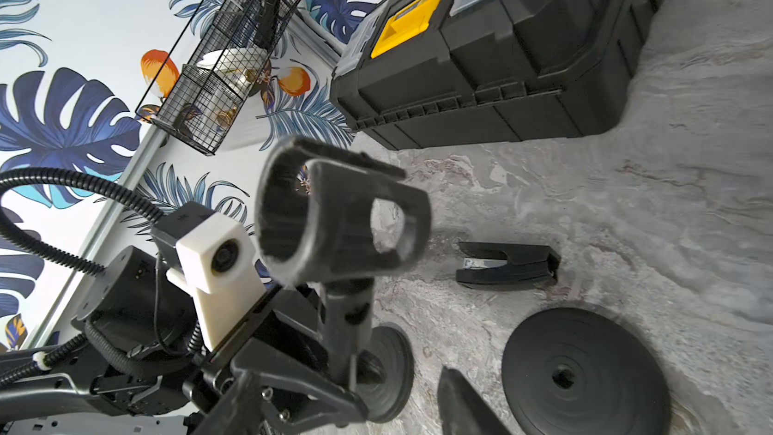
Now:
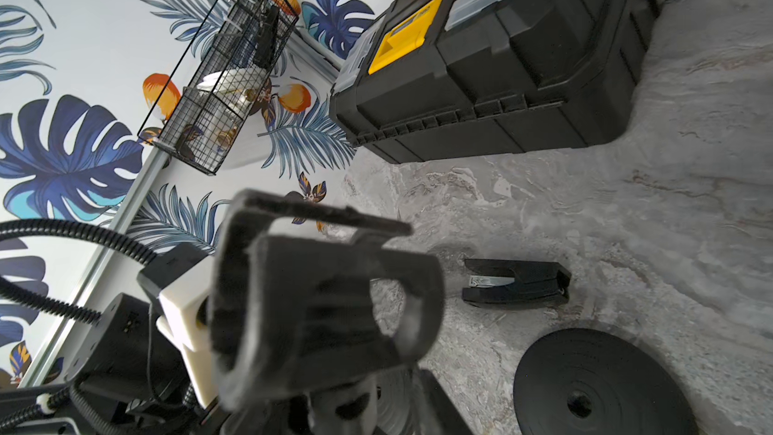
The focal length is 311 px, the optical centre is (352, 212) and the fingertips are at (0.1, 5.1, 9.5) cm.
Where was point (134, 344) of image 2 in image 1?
[143, 292]
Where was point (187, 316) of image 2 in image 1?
[205, 260]
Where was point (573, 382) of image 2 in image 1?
[558, 357]
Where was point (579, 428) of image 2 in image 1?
[562, 398]
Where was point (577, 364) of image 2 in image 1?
[563, 340]
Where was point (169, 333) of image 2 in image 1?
[180, 281]
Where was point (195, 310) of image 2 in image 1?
[212, 255]
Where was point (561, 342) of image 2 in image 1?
[549, 320]
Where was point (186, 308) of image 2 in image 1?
[204, 253]
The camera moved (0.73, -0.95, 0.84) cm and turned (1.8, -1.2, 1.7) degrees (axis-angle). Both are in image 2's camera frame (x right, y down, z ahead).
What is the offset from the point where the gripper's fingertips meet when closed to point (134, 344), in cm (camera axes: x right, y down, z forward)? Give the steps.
Same point in image 1: (143, 292)
Lens distortion: small, but non-square pixels can throw off triangulation
Depth by eye ≈ 21.9 cm
Right of the camera ≈ -15.4 cm
Down from the camera ≈ 8.7 cm
Offset = (right, down, depth) − fingertips = (-15.4, 8.7, 21.9) − (0.1, 5.1, 9.5) = (-15.5, 3.6, 12.4) cm
If I closed now, would that point be between the fingertips? no
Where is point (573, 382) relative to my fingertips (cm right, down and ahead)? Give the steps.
Same point in image 1: (558, 357)
Lens distortion: small
Corrected for the turn = (558, 357) rotated by (-1.8, 1.2, -1.7) degrees = (575, 365)
Shift in y = 365 − 382 = -17 px
Pixels from centre = 365 − 212 = 153 px
Depth = (focal length × move down − pixels from centre × move ahead) / shift = (311 × (-0.95) − 153 × 0.84) / (-17) = (-295.45 − 128.52) / (-17) = -423.97 / (-17) = 24.9 cm
Right of the camera ≈ 17.8 cm
Down from the camera ≈ 12.8 cm
Offset = (right, down, depth) − fingertips = (17.8, 12.8, 24.9) − (0.1, 5.1, 9.5) = (17.7, 7.7, 15.4) cm
If I closed now, would that point be between the fingertips? no
